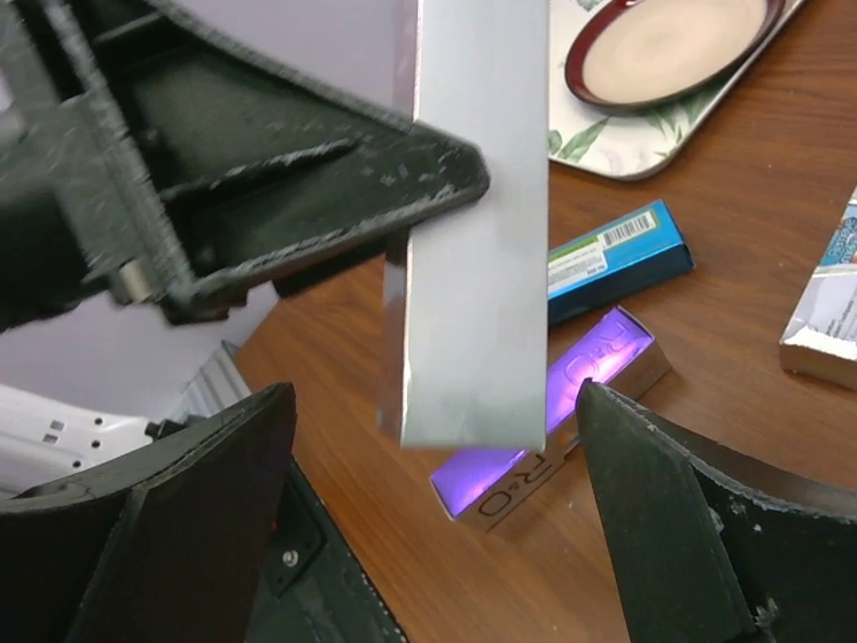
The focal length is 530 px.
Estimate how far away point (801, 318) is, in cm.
30.7
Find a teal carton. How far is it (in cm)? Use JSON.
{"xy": [638, 251], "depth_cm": 39.4}
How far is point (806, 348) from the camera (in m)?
0.30
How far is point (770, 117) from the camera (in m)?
0.43
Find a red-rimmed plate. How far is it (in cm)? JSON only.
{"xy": [644, 52], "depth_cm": 53.0}
